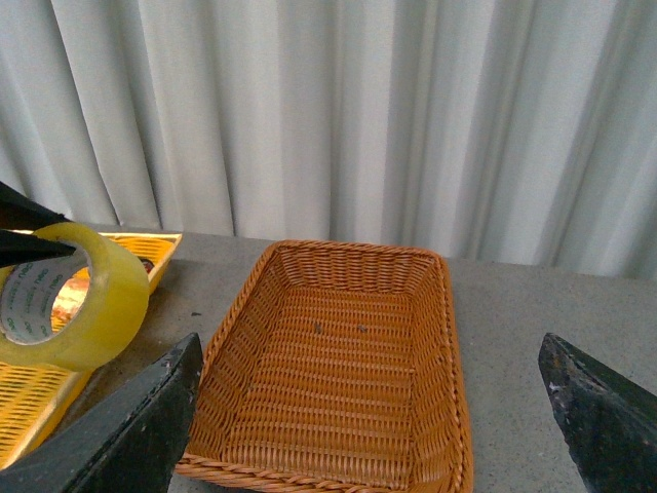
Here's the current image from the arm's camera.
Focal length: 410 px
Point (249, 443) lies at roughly 0.366 m from the camera.
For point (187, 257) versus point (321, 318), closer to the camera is point (321, 318).
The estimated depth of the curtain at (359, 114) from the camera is 0.602 m.
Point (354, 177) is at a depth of 0.658 m.
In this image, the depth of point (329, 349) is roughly 0.471 m.
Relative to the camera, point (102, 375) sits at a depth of 0.455 m.
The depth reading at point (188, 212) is 0.718 m.
